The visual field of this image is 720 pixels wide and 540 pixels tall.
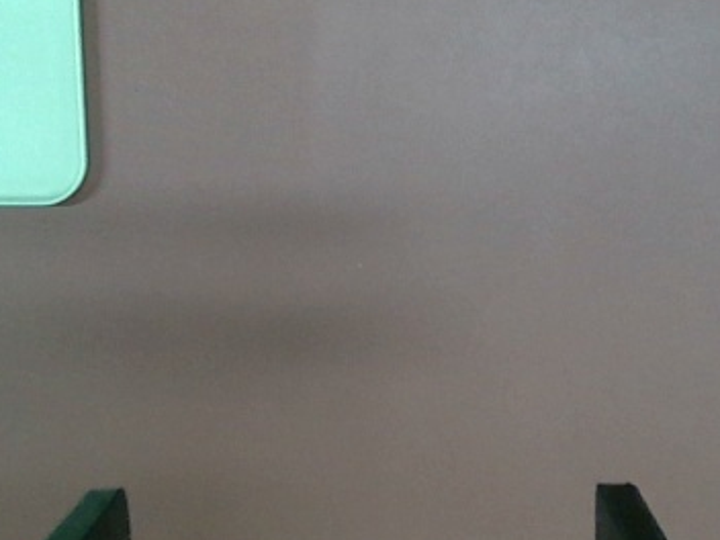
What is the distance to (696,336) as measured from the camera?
1.954 feet

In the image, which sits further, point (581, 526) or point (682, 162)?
point (581, 526)

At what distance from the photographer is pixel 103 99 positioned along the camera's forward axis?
0.600 metres

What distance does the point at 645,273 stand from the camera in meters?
0.590

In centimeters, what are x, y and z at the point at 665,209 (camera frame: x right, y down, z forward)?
(23.0, -4.5, 57.9)

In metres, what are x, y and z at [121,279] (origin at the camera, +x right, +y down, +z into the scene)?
(-0.183, 0.006, 0.627)

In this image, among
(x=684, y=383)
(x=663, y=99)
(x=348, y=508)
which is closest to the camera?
(x=663, y=99)

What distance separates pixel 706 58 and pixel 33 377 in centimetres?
57.1

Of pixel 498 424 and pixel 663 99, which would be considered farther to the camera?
pixel 498 424

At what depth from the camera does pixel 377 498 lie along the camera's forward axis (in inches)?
25.32

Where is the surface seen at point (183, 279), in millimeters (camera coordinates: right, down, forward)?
(-135, 6, 622)

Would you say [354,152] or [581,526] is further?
[581,526]

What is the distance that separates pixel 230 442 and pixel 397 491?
0.453 feet

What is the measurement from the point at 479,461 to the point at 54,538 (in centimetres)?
52.4

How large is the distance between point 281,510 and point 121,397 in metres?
0.155

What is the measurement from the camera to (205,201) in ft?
1.997

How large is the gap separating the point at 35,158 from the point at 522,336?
0.394 meters

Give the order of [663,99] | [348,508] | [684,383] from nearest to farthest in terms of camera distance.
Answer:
[663,99] < [684,383] < [348,508]

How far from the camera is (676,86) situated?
0.561 metres

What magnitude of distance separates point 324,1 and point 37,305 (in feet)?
1.060

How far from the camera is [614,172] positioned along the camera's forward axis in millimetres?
577

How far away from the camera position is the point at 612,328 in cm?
60.0

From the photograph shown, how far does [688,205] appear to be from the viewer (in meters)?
0.577
